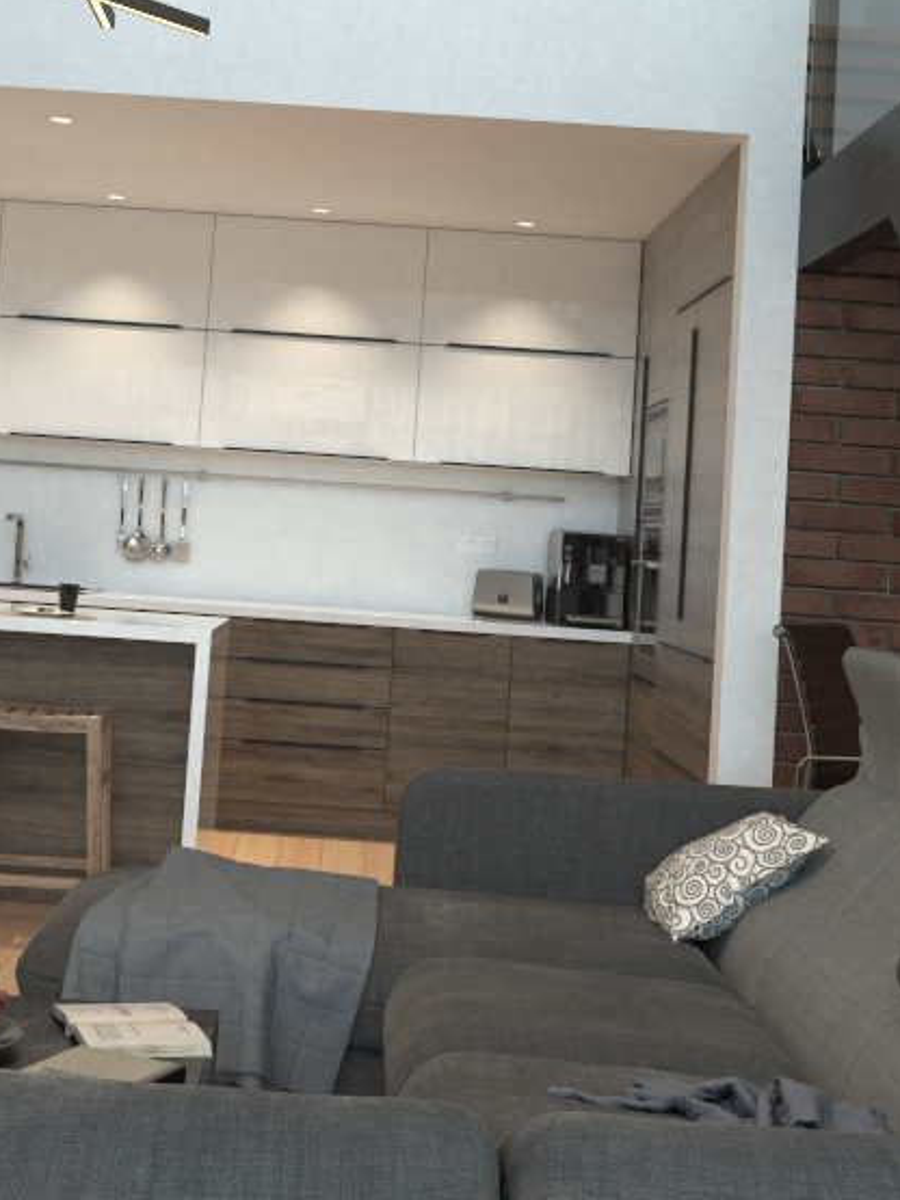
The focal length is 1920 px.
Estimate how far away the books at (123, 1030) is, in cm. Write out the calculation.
Opposite edges: (65, 1031), (204, 1031)
Physical size ≈ 22.0 cm
Apparent size = 204 - 65 = 139 px
Distance from the camera = focal length * physical size / apparent size = 1920 * 22.0 / 139 = 303.9 cm
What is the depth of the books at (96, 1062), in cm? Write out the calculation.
Opposite edges: (37, 1062), (184, 1078)
Physical size ≈ 20.9 cm
Apparent size = sqrt((184 - 37)^2 + (1078 - 1062)^2) = 148 px
Distance from the camera = focal length * physical size / apparent size = 1920 * 20.9 / 148 = 271.1 cm
